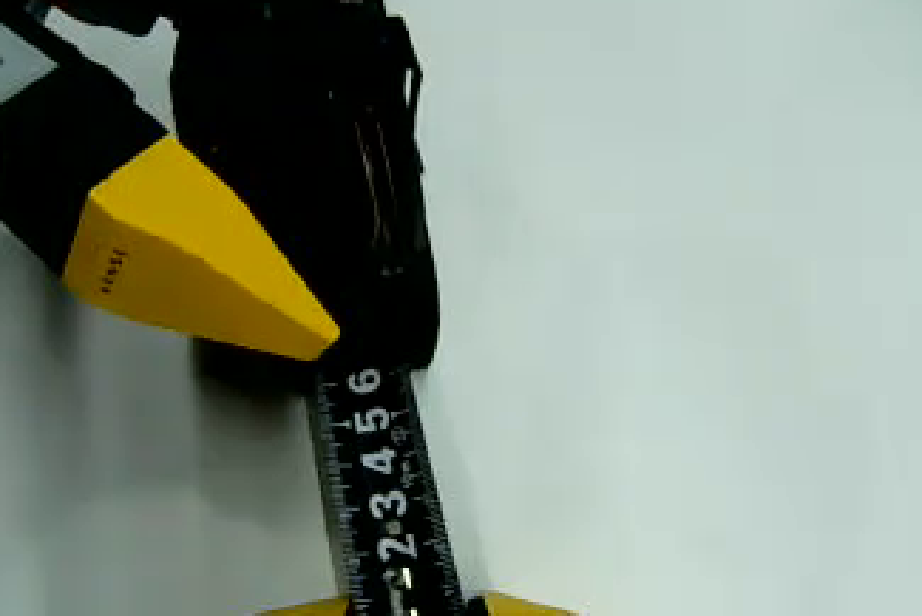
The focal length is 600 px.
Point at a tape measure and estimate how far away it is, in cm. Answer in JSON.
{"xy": [373, 464], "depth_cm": 12.0}
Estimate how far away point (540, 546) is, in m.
0.131
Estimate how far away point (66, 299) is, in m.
0.175
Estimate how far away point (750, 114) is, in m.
0.186
